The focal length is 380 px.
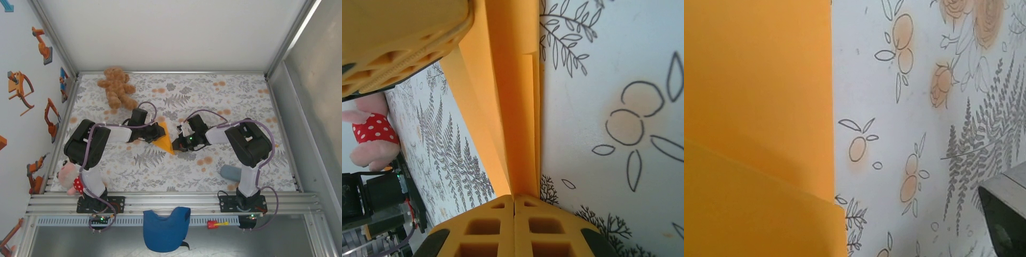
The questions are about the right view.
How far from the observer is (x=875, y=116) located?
12.4 centimetres

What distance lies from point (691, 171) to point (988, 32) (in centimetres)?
16.8

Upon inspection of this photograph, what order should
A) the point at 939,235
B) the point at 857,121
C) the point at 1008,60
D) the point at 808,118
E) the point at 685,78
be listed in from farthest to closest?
the point at 1008,60
the point at 939,235
the point at 857,121
the point at 808,118
the point at 685,78

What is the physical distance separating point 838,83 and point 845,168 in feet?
0.088

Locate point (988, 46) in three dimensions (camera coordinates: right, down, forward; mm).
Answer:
(66, -40, 195)

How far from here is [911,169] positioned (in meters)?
0.152

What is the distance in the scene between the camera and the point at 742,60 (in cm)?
7.4

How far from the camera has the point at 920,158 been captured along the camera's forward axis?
0.157 metres

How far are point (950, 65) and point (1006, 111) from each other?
0.096m

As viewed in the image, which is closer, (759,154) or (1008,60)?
(759,154)

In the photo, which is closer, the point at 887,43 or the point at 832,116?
the point at 832,116

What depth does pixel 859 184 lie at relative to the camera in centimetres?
12.3

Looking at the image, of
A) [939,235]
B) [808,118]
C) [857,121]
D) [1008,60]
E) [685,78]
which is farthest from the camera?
[1008,60]

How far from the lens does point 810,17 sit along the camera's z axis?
87 millimetres

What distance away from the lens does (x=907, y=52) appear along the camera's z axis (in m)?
0.133

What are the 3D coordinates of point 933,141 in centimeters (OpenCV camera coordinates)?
(3.3, 0.6, 16.3)

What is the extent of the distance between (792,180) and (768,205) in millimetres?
17

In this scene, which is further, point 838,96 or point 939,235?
point 939,235

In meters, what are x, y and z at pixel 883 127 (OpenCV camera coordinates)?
(0.009, 0.000, 0.129)

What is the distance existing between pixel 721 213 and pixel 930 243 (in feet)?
0.450

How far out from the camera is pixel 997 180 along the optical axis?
0.142 m

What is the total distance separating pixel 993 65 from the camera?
0.675 ft
